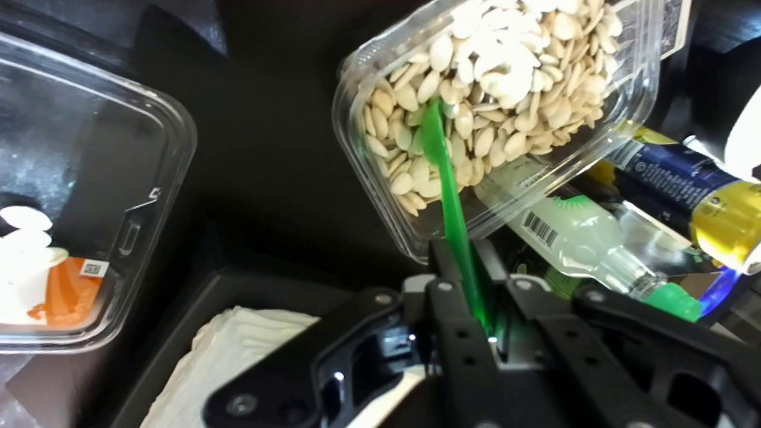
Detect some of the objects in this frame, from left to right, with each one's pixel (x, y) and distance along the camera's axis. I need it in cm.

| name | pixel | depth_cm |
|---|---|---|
| orange and white packet | [63, 295] | 24.6 |
| clear plastic container | [106, 156] | 21.7 |
| black tray | [220, 280] | 24.2 |
| pumpkin seed | [368, 120] | 22.9 |
| pumpkin seed | [375, 145] | 23.6 |
| pumpkin seed | [380, 124] | 22.8 |
| pumpkin seed | [402, 184] | 25.4 |
| pumpkin seed | [406, 96] | 22.5 |
| pumpkin seed | [419, 171] | 25.4 |
| pumpkin seed | [441, 50] | 21.7 |
| pumpkin seed | [484, 138] | 26.2 |
| pumpkin seed | [497, 116] | 25.6 |
| clear plastic bottle | [578, 237] | 26.5 |
| clear plastic container | [631, 100] | 26.8 |
| blue and yellow can | [676, 185] | 30.9 |

